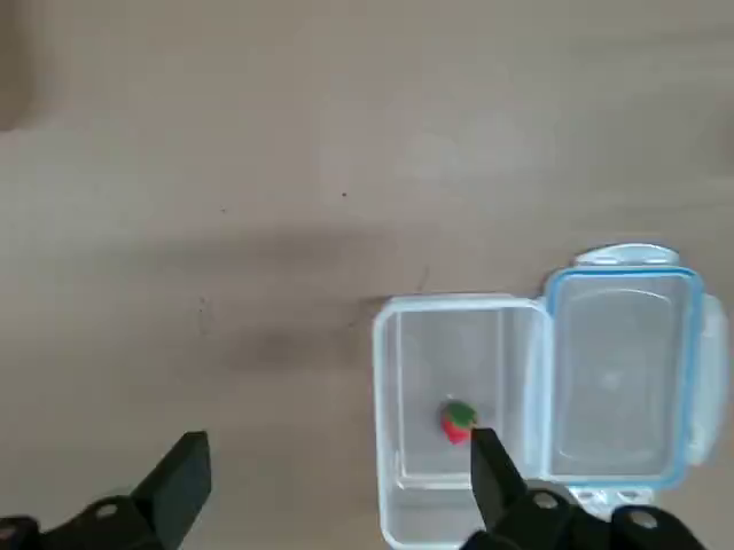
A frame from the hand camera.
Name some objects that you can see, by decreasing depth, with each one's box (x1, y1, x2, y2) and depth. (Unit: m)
1. clear plastic container: [374, 244, 728, 549], 0.401 m
2. red toy strawberry: [440, 401, 477, 445], 0.385 m

